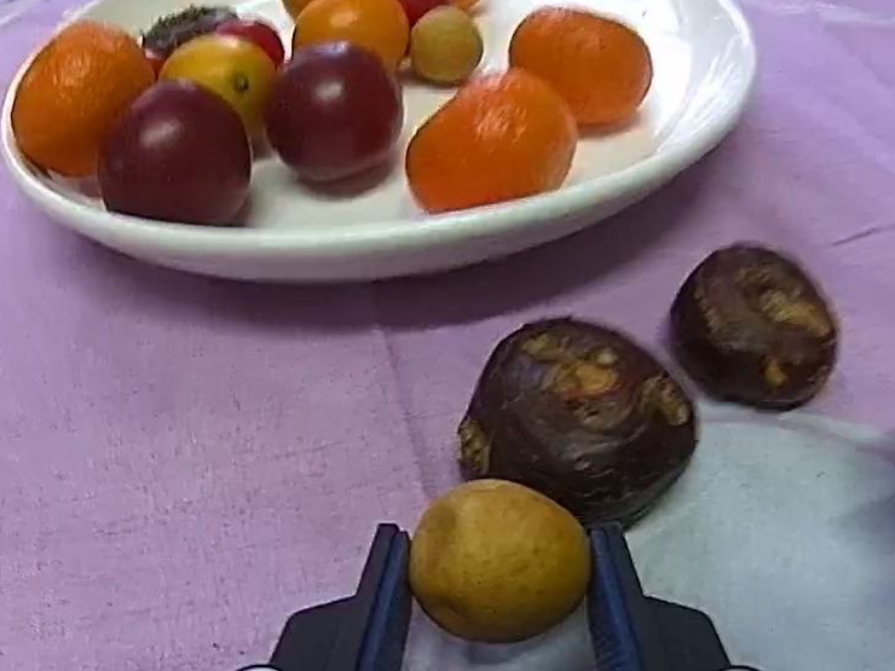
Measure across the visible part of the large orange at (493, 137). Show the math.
Physical size ≈ 4.1 cm
Opposite edges: (406, 154), (575, 123)
Size in the image = √((575 − 406)² + (154 − 123)²) = 172 px
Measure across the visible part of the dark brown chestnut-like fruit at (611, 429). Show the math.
Physical size ≈ 4.3 cm
Opposite edges: (479, 380), (689, 459)
Size in the image = √((689 − 479)² + (459 − 380)²) = 224 px
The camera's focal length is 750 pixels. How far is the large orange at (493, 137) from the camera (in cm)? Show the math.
Depth = focal length × physical size ÷ size in the image = 750 × 4.1 ÷ 172 = 17.9 cm
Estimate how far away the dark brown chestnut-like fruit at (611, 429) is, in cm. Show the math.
Depth = focal length × physical size ÷ size in the image = 750 × 4.3 ÷ 224 = 14.4 cm
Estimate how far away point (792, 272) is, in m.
0.166
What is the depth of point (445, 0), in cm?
24.3
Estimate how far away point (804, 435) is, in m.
0.160
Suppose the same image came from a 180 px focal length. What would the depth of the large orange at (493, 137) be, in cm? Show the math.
Depth = focal length × physical size ÷ size in the image = 180 × 4.1 ÷ 172 = 4.3 cm
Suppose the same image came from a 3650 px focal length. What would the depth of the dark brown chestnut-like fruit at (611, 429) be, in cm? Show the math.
Depth = focal length × physical size ÷ size in the image = 3650 × 4.3 ÷ 224 = 70.1 cm
